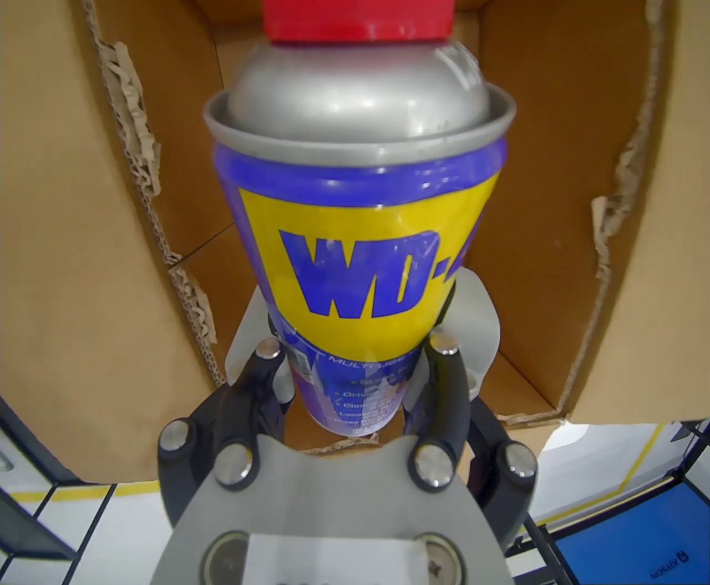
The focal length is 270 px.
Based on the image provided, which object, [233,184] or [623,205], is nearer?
[233,184]

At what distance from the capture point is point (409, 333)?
0.079 m

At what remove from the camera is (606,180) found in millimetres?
129

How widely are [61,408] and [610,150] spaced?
1.067ft

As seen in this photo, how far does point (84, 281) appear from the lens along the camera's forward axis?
10.9 cm

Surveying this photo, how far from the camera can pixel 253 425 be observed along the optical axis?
0.224 ft

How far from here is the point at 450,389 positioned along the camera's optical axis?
0.072 metres

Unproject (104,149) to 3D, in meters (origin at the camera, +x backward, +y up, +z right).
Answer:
(-0.092, 0.050, -0.089)

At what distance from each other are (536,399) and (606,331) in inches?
3.14

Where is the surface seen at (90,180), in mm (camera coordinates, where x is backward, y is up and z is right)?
(-95, 40, -97)

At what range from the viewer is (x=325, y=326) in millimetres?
73

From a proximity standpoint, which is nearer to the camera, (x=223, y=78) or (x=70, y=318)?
(x=70, y=318)

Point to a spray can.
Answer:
(361, 244)

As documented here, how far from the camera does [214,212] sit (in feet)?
0.539

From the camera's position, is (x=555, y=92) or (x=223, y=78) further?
(x=223, y=78)

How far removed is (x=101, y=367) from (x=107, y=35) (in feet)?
0.473

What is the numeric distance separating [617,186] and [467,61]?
141 mm

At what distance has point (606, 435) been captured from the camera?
5.271 ft
